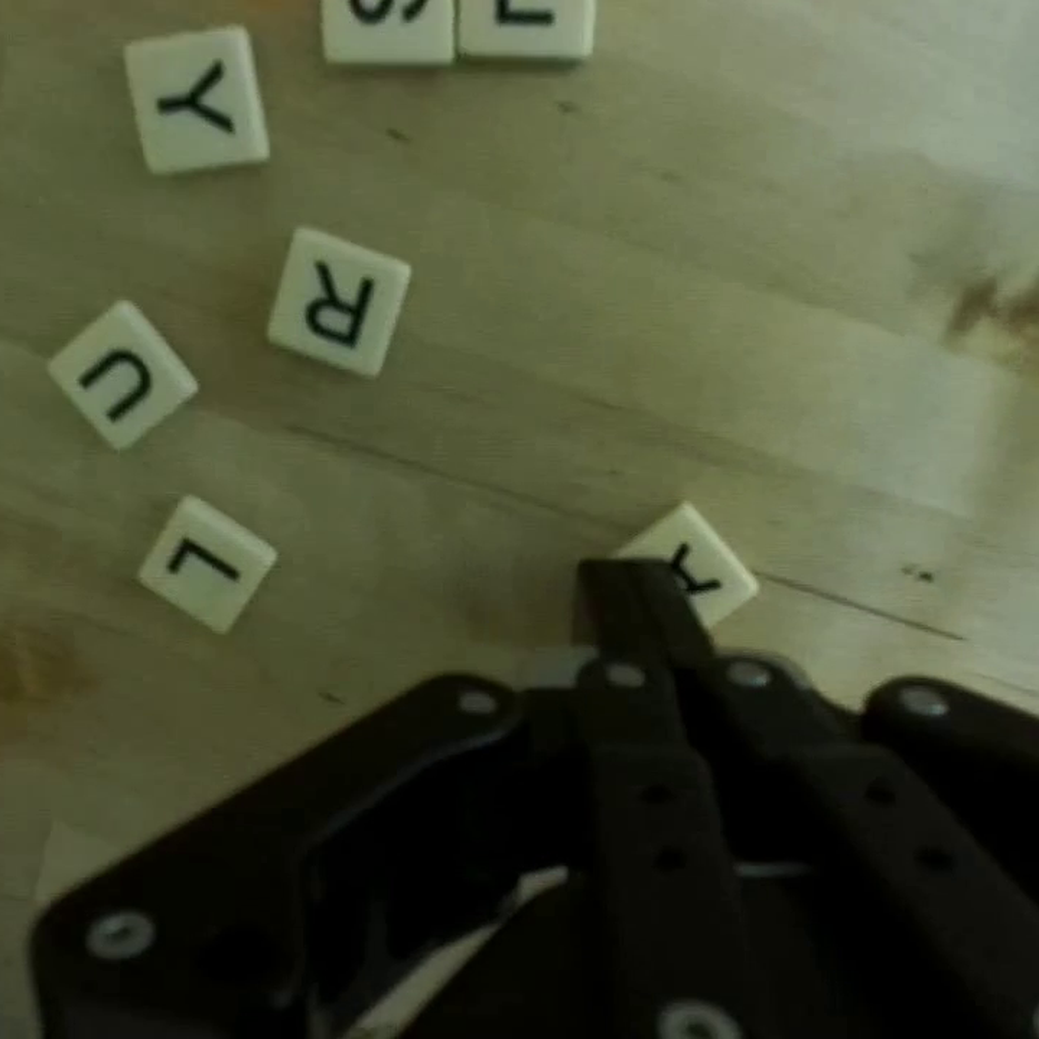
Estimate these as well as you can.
* **the tile at (x=339, y=300) width, estimated (millimetres):** 19
